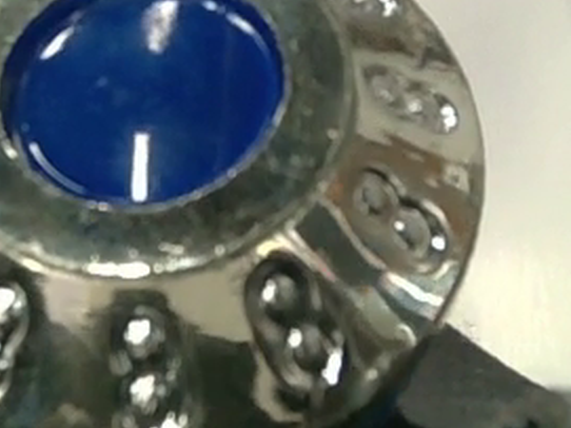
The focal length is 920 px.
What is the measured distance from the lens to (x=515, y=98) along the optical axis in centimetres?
65.6

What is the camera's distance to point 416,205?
0.183 ft

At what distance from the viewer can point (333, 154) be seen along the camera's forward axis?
5.4 cm

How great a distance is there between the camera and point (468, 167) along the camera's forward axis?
0.059 metres

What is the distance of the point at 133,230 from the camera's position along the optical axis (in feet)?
0.170

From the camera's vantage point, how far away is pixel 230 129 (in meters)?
0.055

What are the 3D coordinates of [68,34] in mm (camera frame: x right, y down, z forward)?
(-14, -12, 58)

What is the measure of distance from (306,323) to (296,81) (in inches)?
0.57

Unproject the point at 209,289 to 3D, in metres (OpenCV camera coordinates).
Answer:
(-0.004, 0.004, 0.052)

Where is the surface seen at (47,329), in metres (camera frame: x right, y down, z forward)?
(-0.013, 0.006, 0.052)

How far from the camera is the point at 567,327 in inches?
21.95

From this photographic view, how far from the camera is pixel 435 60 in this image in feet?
0.200

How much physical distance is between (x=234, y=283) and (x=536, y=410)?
21 millimetres

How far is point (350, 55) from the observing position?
56 mm
